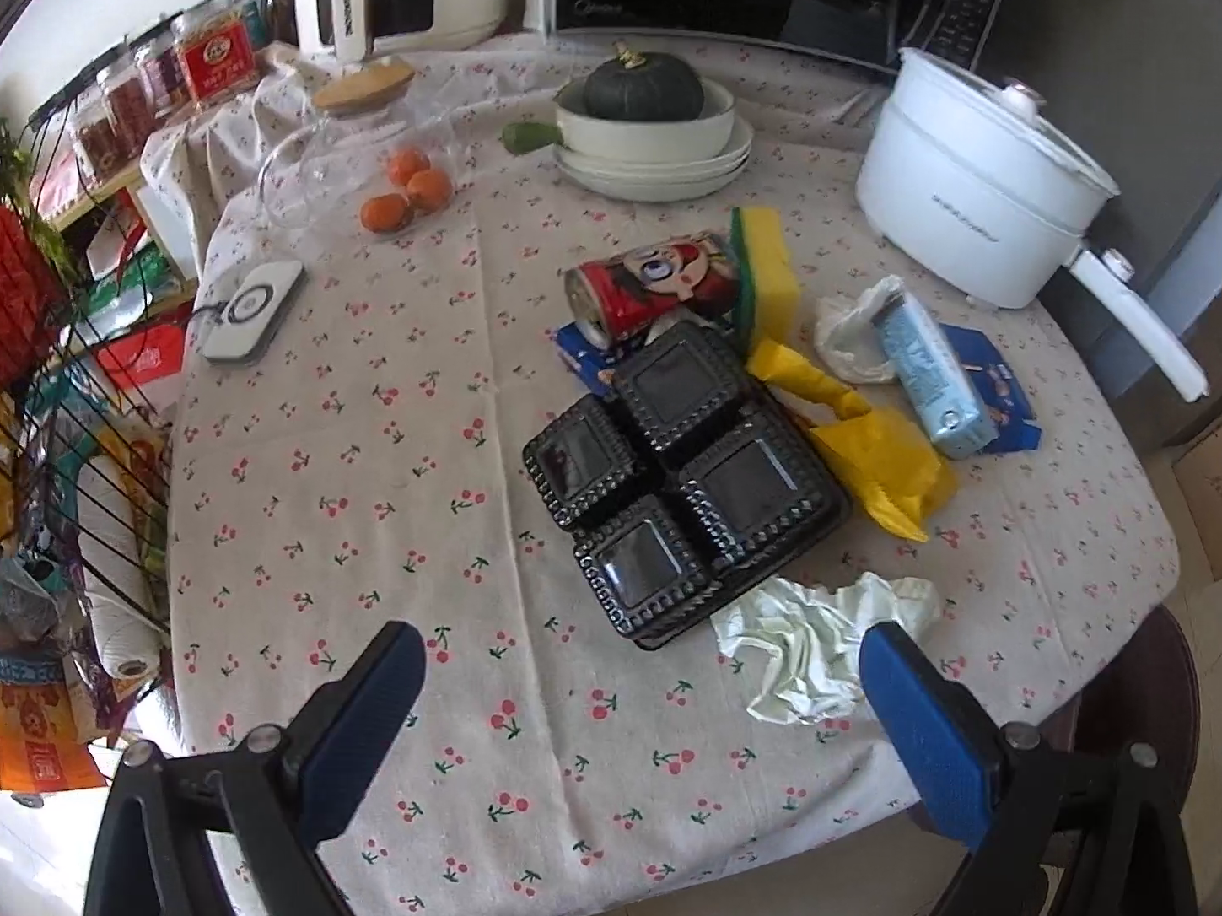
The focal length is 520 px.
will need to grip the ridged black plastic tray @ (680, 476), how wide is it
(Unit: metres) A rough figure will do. 0.11
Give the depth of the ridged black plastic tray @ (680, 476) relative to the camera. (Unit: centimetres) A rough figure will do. 20
